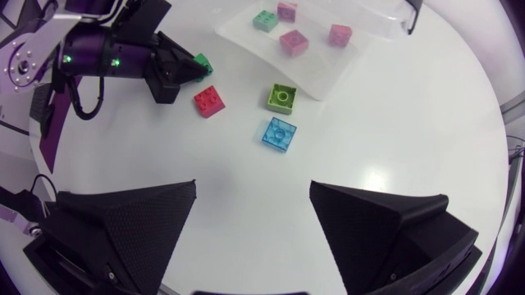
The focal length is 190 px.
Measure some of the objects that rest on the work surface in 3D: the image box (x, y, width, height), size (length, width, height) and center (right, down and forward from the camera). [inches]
1. lime green toy brick: [267, 84, 30, 31]; [1.4, 1.3, 0.9]; [1.0, -2.4, 9.3] in

